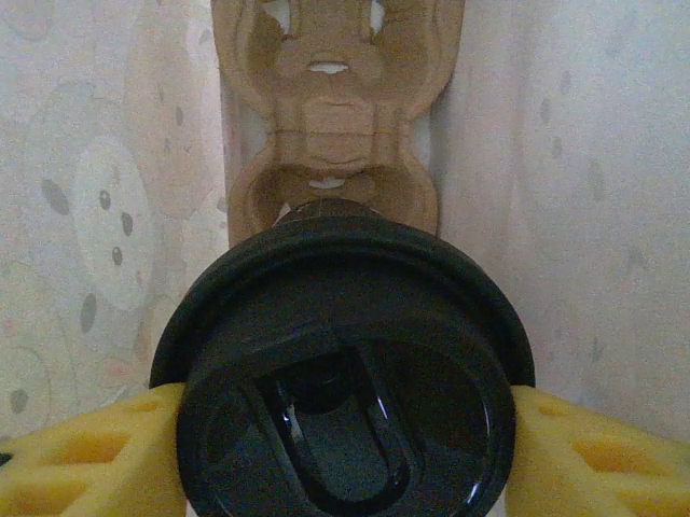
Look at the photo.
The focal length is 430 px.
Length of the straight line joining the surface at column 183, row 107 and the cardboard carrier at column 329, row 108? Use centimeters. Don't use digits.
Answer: seven centimetres
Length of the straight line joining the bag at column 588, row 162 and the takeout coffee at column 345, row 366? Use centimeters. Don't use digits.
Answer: eight centimetres
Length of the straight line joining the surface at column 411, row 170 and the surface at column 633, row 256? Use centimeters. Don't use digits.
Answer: thirteen centimetres
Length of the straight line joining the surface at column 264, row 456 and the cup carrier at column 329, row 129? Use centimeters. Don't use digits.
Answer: sixteen centimetres
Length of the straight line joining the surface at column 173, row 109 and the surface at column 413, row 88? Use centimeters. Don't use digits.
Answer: eleven centimetres
